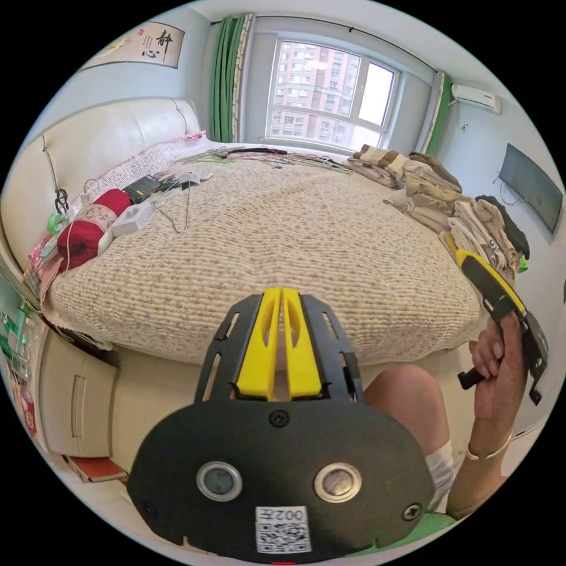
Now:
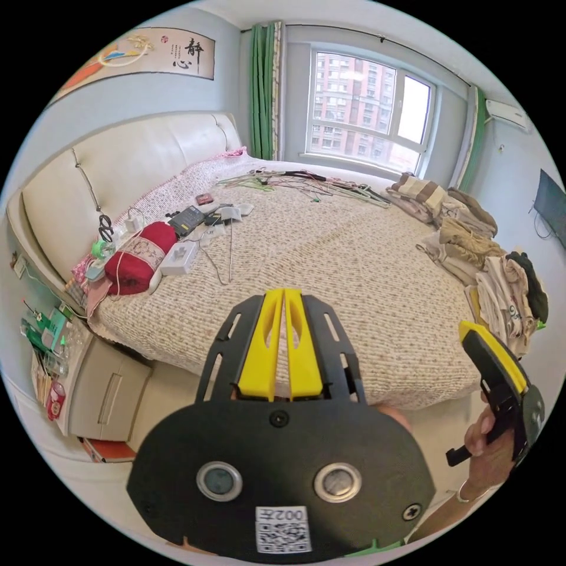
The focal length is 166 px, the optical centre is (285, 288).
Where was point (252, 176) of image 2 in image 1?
[211, 153]
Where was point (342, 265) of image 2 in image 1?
[310, 209]
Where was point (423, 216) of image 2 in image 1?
[386, 180]
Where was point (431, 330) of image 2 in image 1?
[416, 263]
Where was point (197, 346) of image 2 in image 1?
[145, 298]
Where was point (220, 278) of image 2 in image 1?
[175, 227]
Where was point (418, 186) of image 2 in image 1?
[380, 153]
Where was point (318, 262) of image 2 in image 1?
[284, 207]
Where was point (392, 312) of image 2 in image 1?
[373, 245]
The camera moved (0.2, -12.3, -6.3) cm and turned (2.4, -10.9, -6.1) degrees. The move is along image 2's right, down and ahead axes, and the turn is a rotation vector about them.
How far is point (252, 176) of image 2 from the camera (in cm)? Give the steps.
In image 1: (211, 153)
Lens distortion: too large to triangulate
Depth ~ 100.8 cm
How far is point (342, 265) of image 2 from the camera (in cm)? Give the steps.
In image 1: (310, 209)
Lens distortion: too large to triangulate
Depth ~ 48.8 cm
